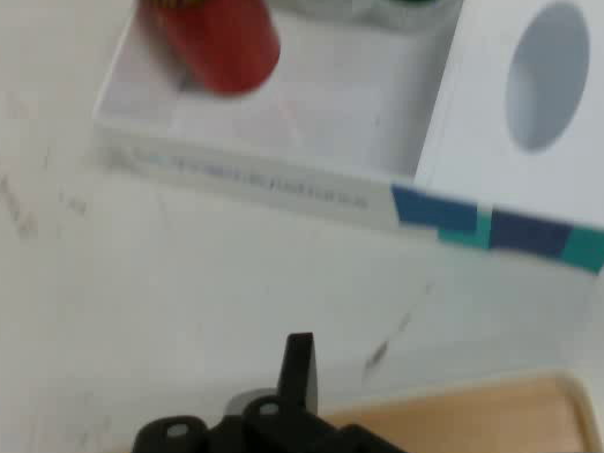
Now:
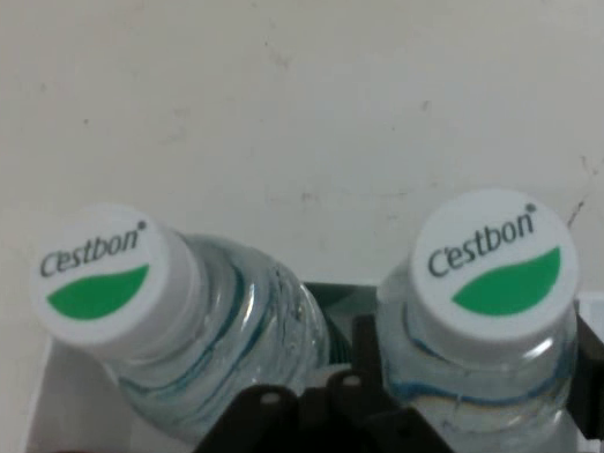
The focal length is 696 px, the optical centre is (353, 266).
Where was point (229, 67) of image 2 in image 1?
out of view
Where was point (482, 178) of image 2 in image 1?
out of view
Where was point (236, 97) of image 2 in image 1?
out of view
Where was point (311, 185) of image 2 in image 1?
out of view
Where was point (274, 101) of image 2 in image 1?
out of view
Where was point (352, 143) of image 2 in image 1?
out of view
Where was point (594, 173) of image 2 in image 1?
out of view
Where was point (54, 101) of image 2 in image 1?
out of view
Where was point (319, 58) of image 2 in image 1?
out of view
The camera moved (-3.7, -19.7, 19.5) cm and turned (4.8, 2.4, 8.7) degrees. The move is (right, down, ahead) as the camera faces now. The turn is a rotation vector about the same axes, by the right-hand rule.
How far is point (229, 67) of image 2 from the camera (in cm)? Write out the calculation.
Same point in image 1: out of view, so can't triangulate
Estimated depth ≈ 40.2 cm
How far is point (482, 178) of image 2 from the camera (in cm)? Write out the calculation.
Same point in image 1: out of view, so can't triangulate
Estimated depth ≈ 35.0 cm
